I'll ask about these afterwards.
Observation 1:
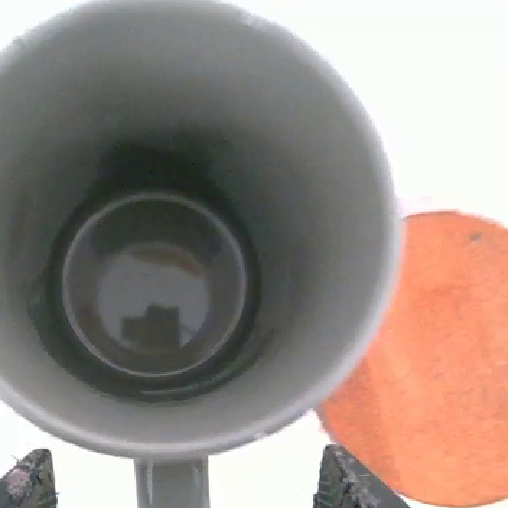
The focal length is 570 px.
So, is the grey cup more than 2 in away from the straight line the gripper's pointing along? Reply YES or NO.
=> NO.
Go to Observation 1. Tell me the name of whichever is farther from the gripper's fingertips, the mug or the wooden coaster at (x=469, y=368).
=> The wooden coaster.
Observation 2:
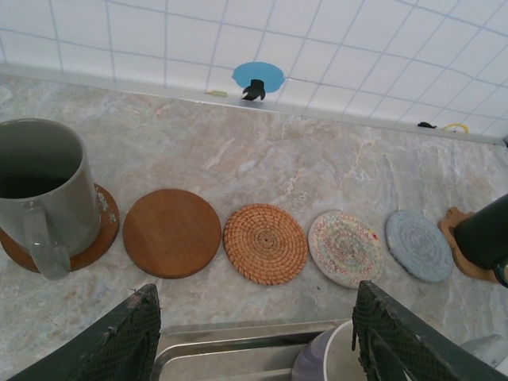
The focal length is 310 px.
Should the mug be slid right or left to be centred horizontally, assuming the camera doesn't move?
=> Right.
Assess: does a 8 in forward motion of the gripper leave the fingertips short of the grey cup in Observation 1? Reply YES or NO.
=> NO.
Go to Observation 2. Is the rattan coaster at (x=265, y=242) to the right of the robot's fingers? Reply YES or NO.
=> YES.
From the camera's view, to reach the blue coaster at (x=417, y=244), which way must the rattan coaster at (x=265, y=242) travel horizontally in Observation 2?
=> Right.
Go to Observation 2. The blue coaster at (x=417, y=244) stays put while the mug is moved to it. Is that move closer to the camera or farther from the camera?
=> Farther.
